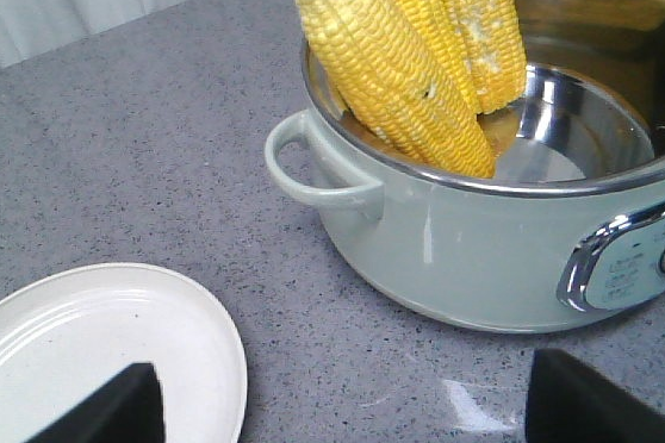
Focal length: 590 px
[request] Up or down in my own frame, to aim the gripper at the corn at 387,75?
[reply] In the gripper's frame, pointing straight at the corn at 387,75 requires the gripper to move up.
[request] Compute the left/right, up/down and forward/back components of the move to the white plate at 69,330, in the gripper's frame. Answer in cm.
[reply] It's 17.1 cm left, 11.8 cm down and 23.5 cm forward in the gripper's frame.
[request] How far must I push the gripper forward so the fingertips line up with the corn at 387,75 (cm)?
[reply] Roughly 18.2 cm ahead of the tips.
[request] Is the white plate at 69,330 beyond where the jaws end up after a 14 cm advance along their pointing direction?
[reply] Yep.
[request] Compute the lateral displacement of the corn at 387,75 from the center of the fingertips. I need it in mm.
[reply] 24 mm right, more or less.
